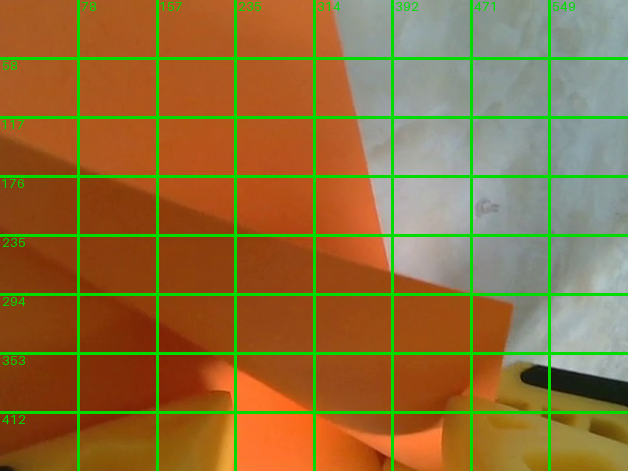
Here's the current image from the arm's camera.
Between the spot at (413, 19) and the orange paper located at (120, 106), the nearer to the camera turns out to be the orange paper located at (120, 106).
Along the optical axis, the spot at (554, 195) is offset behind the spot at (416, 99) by 7.1 cm.
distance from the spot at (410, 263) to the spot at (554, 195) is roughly 9.0 cm
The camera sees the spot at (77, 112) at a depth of 6.9 cm.
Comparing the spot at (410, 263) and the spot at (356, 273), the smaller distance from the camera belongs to the spot at (356, 273).
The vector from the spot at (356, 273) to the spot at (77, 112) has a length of 4.6 cm.
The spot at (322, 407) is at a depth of 8.9 cm.
